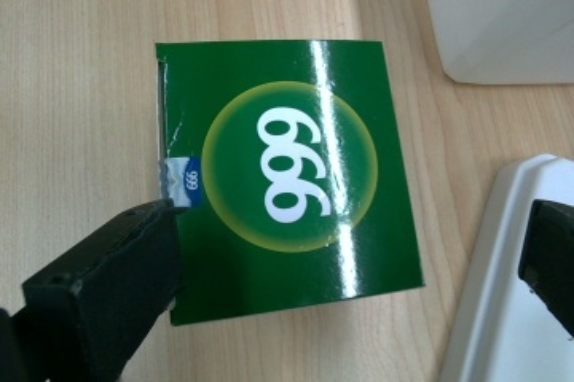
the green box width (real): 7.3 cm.
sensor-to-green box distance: 10.6 cm.
